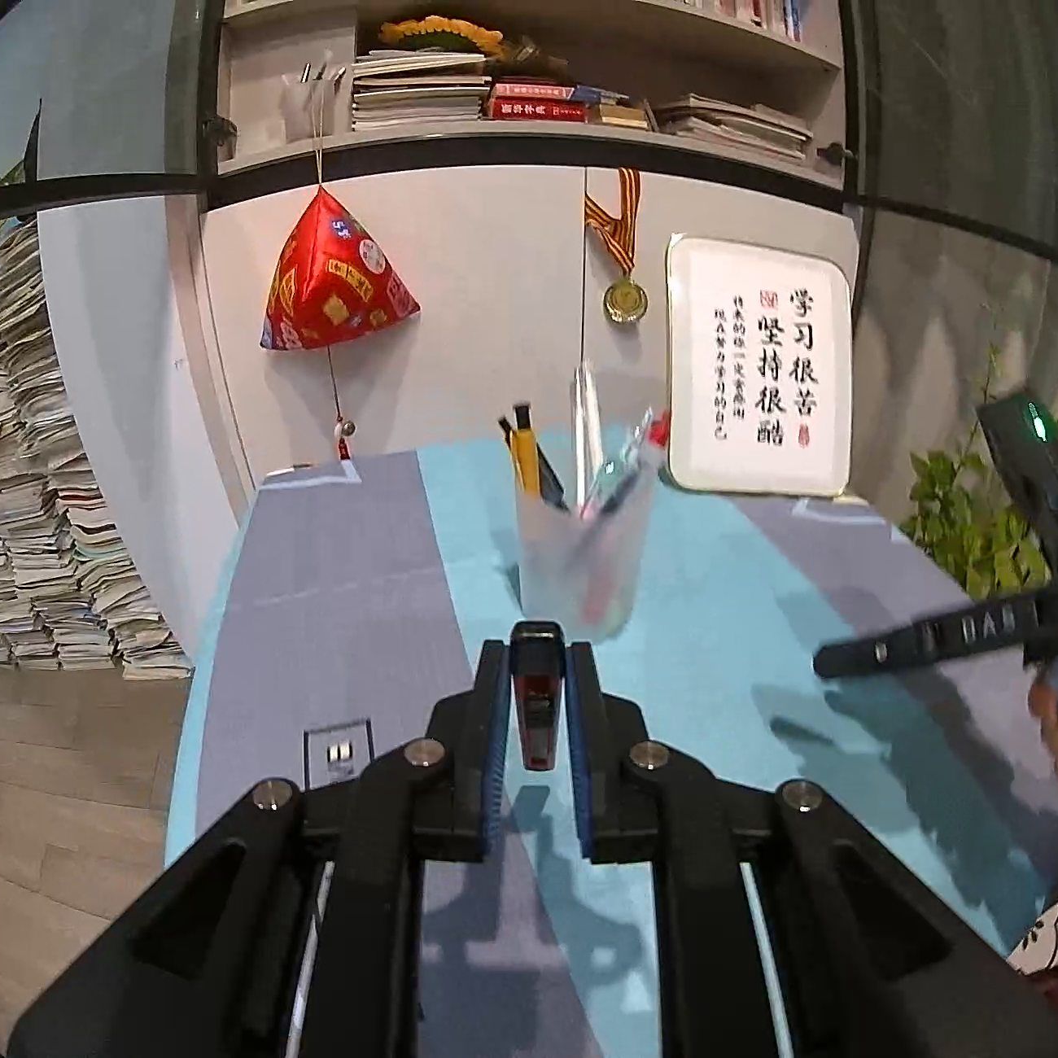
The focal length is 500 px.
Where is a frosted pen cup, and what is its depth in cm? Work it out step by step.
Pixel: (579, 570)
Edges: (519, 561), (642, 555)
Size in pixels = sqrt((642 - 519)^2 + (561 - 555)^2) = 123 px
True size: about 6.9 cm
Depth = focal length * true size / size in pixels = 500 * 6.9 / 123 = 28.0 cm
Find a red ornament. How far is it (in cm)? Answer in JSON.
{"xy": [334, 288], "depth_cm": 43.1}
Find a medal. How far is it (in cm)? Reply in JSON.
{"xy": [623, 299], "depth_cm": 64.5}
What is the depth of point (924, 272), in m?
0.60
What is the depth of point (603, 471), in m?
0.27
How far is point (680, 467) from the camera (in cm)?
42.7
